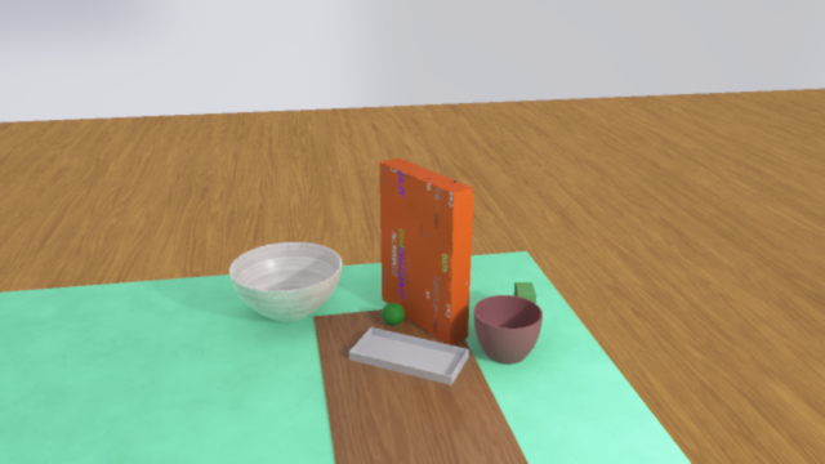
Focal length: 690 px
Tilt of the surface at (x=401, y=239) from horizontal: 90 deg
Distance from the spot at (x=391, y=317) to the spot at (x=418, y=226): 6 in
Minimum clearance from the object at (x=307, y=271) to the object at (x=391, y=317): 3 in
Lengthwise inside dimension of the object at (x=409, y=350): 6 in
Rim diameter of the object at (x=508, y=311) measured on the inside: 3 in
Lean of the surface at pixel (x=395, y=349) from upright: 90 deg
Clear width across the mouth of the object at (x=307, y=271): 6 in
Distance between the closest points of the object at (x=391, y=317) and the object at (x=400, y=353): 1 in
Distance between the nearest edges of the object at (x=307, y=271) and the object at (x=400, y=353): 3 in
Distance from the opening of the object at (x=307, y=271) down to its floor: 3 in
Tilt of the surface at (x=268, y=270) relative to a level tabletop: 59 deg
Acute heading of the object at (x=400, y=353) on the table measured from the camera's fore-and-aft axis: 67 deg
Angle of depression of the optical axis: 24 deg
